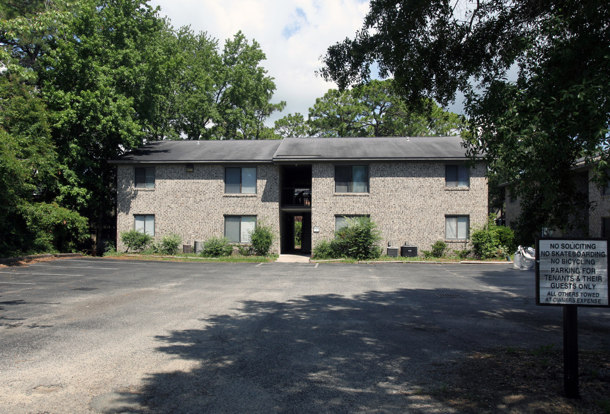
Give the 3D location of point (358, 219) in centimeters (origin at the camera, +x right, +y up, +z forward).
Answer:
(306, -74, 2380)

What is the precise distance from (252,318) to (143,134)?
2008 centimetres

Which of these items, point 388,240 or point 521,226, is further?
point 388,240

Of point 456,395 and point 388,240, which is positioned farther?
point 388,240

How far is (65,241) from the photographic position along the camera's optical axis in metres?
25.3

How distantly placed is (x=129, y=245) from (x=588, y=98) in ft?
83.5

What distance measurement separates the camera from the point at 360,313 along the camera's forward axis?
9062 mm

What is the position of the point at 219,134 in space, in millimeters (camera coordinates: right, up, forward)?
(-8458, 7205, 41469)

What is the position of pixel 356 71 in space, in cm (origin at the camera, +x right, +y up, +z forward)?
(109, 288, 889)

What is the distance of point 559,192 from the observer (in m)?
6.55

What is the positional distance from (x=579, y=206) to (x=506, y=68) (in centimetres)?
305

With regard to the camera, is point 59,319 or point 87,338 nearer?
point 87,338

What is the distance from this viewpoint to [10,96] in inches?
794

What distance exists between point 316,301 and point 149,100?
21.9 meters

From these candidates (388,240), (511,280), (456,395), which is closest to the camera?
(456,395)

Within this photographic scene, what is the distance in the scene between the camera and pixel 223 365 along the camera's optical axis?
218 inches

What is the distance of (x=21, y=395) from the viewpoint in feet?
14.8

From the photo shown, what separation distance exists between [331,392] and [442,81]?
6564 mm

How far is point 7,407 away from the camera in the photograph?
4.18 metres

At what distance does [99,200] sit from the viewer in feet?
89.2

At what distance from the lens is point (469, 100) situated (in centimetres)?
627

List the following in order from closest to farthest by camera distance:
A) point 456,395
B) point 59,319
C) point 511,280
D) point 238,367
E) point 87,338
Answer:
point 456,395 → point 238,367 → point 87,338 → point 59,319 → point 511,280

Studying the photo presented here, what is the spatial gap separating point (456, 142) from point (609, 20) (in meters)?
22.9
